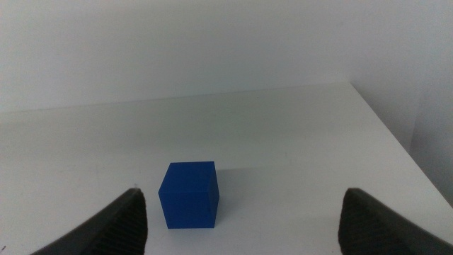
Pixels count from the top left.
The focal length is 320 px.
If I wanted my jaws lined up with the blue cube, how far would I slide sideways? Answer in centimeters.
left by 4.2 centimeters
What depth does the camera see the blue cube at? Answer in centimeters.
31.1 centimeters
